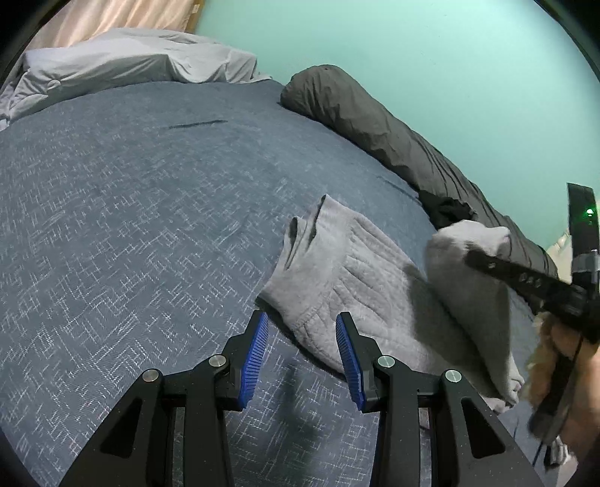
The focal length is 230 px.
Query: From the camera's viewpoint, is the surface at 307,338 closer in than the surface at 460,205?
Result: yes
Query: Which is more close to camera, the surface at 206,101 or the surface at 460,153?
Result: Closer: the surface at 206,101
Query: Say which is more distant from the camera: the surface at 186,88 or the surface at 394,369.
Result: The surface at 186,88, it's more distant.
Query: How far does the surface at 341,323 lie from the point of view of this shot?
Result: The surface at 341,323 sits about 104 mm away.
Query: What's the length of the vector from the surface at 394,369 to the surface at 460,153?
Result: Best guess: 1203 mm.
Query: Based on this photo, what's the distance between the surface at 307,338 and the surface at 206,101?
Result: About 571 mm apart.
